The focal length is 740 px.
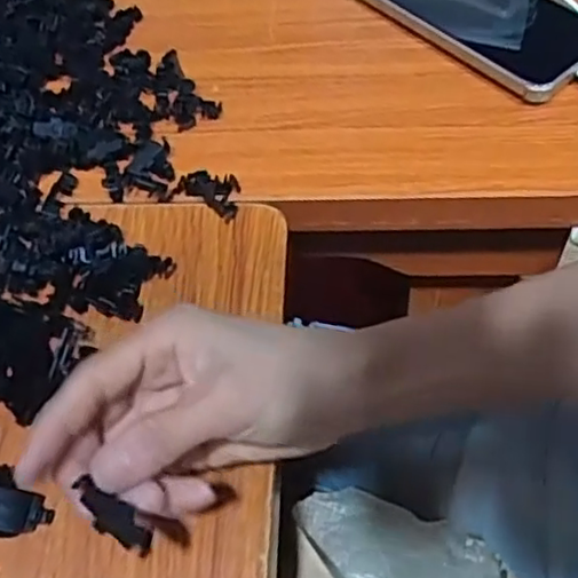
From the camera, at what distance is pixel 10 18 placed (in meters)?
0.490

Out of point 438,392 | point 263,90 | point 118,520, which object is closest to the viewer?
point 118,520

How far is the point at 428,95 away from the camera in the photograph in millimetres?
458

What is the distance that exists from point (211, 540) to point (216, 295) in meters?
0.123

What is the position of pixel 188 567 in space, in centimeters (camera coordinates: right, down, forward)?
(-4.2, 11.6, 32.1)

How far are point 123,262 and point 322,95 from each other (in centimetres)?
17.2

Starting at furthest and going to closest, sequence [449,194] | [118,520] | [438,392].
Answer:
[449,194] → [438,392] → [118,520]

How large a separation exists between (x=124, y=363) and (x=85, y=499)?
0.158ft

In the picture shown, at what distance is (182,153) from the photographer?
0.441 meters

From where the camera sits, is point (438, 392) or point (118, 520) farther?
point (438, 392)

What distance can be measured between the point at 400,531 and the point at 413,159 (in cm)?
22.7

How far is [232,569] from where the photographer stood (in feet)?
1.045

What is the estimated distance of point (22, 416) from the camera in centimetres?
35.5

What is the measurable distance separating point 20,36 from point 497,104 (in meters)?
0.312

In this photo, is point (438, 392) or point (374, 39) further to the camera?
point (374, 39)

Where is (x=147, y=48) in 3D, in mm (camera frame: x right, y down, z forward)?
(-97, -166, 502)

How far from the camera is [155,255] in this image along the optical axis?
0.392 meters

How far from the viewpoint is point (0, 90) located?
442 mm

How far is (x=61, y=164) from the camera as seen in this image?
1.447ft

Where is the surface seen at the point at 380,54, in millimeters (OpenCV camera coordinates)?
(62, -158, 483)

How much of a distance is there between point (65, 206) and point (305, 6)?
8.97 inches

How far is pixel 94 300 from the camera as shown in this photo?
1.253 feet
